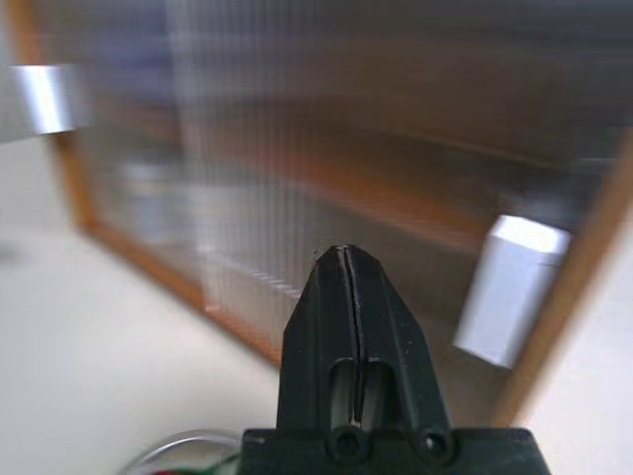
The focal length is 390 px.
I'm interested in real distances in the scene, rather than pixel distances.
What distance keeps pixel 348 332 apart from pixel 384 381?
10 millimetres

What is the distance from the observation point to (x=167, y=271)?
1.137 feet

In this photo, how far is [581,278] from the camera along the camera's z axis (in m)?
0.122

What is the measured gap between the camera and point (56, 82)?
331 mm

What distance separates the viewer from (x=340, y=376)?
6.7 cm

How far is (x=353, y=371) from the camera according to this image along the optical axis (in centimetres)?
6.8

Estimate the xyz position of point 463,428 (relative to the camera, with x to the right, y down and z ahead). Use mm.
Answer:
(24, 30, 60)

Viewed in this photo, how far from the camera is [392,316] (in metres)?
0.074

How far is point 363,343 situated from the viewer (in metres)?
0.069

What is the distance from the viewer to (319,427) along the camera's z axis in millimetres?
62

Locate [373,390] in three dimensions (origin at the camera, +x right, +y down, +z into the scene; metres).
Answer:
(0.011, 0.027, 0.069)

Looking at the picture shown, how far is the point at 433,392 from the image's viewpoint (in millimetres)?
64

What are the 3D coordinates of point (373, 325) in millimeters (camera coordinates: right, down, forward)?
(12, 17, 72)
